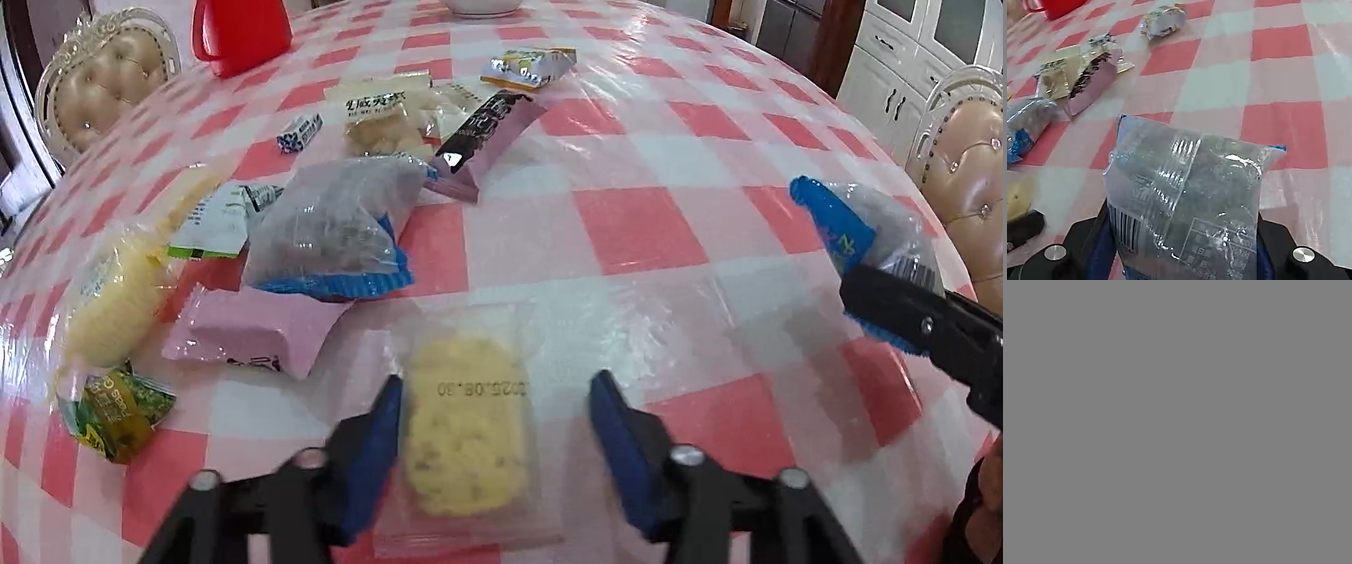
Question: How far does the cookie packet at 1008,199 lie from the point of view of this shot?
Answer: 20.1 cm

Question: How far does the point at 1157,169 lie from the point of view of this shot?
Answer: 10.2 cm

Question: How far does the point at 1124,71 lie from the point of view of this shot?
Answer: 30.7 cm

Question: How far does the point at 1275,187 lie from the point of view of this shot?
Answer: 15.6 cm

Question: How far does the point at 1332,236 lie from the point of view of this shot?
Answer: 12.5 cm

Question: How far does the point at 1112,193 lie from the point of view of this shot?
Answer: 10.3 cm

